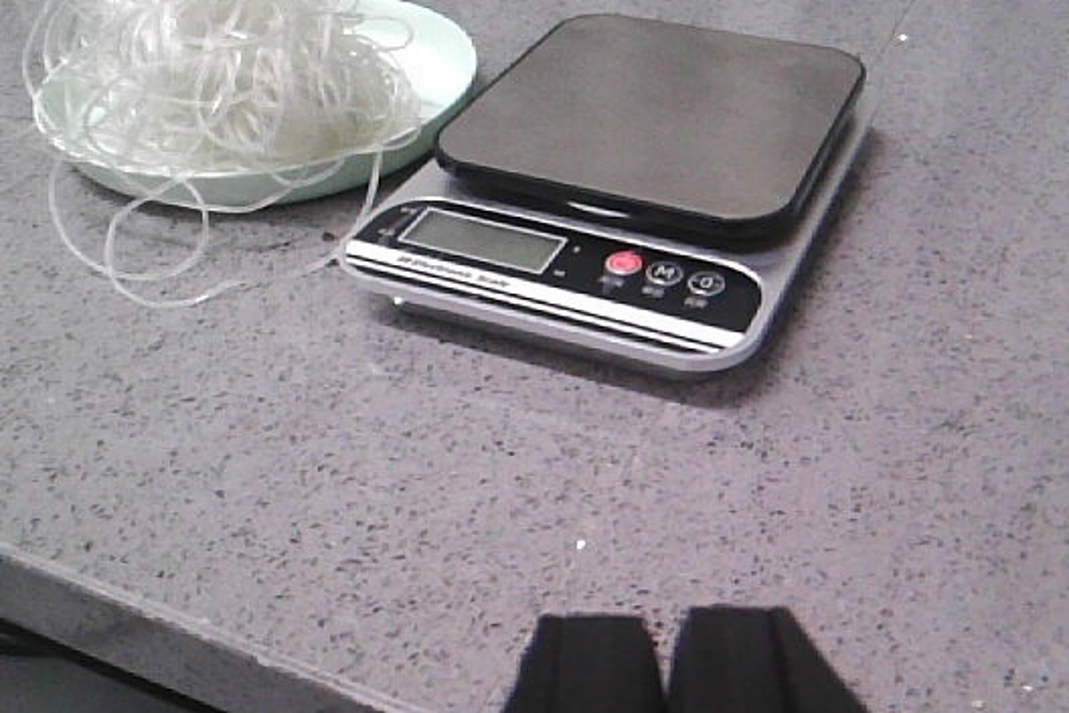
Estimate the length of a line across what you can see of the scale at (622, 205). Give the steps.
Actual size ≈ 14.4 cm
Opposite edges: (441, 134), (820, 230)
Apparent size = √((820 − 441)² + (230 − 134)²) = 391 px
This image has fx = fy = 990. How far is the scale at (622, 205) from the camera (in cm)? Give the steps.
Depth = focal length × actual size ÷ apparent size = 990 × 14.4 ÷ 391 = 36.5 cm
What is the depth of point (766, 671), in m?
0.096
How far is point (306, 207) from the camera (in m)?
0.400
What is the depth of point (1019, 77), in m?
0.494
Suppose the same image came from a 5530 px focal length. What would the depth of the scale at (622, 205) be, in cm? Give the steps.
Depth = focal length × actual size ÷ apparent size = 5530 × 14.4 ÷ 391 = 203.7 cm
